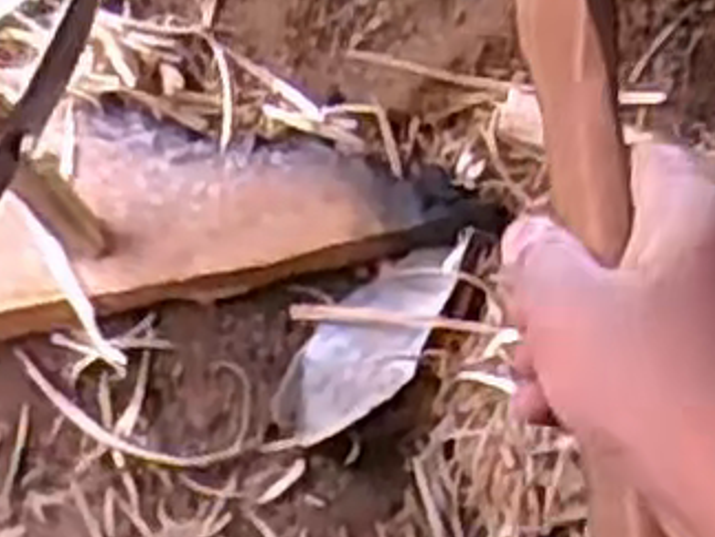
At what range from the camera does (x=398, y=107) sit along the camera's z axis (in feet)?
1.933

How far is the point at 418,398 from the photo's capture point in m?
0.556

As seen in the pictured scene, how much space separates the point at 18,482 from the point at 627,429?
272 mm

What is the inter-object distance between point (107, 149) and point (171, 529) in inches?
5.68

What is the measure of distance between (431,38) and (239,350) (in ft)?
0.464

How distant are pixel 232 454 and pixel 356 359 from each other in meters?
0.058

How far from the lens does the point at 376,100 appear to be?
587 millimetres

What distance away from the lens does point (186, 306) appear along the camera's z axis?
58.3cm

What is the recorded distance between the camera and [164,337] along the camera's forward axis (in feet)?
1.910

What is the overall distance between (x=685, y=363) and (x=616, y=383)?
0.064 feet

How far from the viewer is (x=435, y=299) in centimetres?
56.2

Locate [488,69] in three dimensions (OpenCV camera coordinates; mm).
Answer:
(51, -76, 591)

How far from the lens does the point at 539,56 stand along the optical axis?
19.73 inches

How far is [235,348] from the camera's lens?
0.578m

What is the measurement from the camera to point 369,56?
0.599 m

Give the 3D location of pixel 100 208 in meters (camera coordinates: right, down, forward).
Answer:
(-0.095, -0.022, 0.588)

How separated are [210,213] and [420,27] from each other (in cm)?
11.1

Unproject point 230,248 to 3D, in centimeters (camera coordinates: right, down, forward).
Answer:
(-4.6, -0.7, 57.3)
